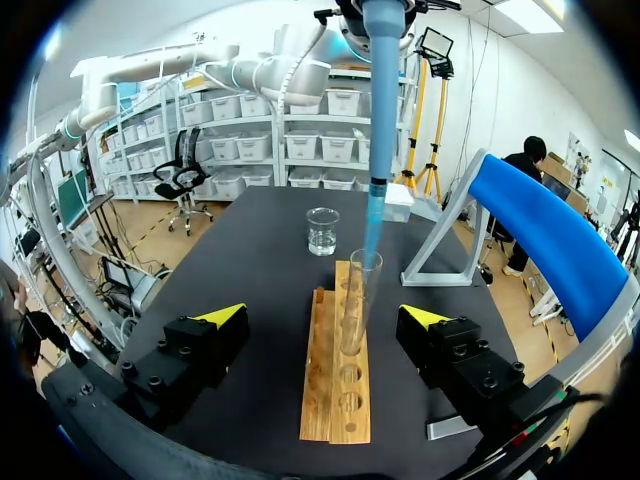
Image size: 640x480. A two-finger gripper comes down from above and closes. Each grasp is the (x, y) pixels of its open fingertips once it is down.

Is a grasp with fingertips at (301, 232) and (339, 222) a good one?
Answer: Yes

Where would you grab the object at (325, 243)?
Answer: [[301, 227], [343, 229]]

